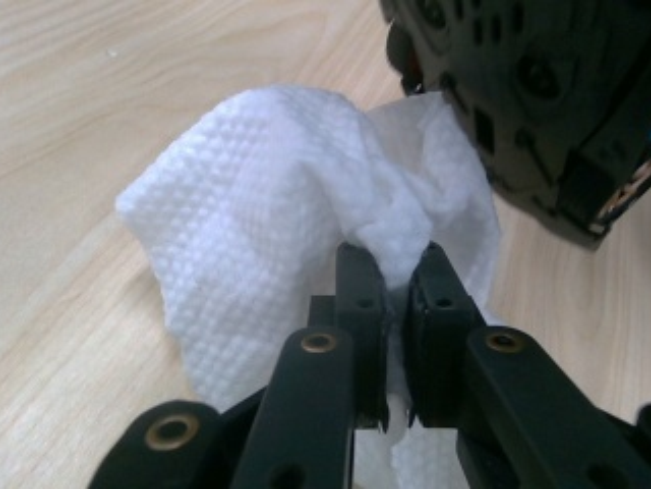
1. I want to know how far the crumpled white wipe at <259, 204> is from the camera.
9.4 cm
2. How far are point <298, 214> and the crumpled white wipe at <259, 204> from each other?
0.9 cm
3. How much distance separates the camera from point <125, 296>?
12.0 cm
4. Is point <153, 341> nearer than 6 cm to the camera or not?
no
